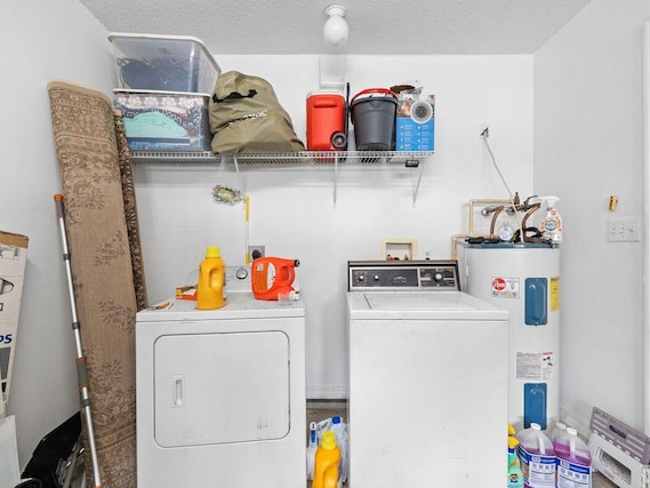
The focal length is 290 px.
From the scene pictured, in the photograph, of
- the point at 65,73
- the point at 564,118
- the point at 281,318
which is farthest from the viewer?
the point at 564,118

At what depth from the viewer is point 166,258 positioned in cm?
209

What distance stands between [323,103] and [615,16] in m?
1.59

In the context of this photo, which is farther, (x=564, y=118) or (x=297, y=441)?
(x=564, y=118)

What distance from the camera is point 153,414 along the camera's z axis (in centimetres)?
119

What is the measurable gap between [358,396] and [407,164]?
1.53 m

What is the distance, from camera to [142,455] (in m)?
1.20

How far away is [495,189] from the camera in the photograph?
2148mm

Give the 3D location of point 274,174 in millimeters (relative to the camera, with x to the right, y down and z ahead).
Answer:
(-369, -506, 2081)

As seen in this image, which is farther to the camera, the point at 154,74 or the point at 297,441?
the point at 154,74

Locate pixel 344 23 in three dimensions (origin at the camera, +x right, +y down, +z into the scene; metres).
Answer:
(0.11, -1.26, 1.65)

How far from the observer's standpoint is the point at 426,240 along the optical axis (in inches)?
84.4

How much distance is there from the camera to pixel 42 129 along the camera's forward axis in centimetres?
139

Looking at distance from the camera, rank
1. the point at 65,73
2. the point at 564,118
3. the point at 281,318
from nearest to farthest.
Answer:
1. the point at 281,318
2. the point at 65,73
3. the point at 564,118

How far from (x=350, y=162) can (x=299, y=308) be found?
3.97 feet

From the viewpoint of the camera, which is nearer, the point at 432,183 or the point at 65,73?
the point at 65,73

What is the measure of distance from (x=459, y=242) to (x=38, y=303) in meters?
2.46

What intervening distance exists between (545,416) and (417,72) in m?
2.33

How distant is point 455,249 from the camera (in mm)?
2121

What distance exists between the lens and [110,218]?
4.71 ft

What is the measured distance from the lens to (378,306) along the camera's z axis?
4.28 ft

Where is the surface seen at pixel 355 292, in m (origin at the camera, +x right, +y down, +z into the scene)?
(0.18, 0.29, 1.76)

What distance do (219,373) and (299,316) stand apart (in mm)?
411
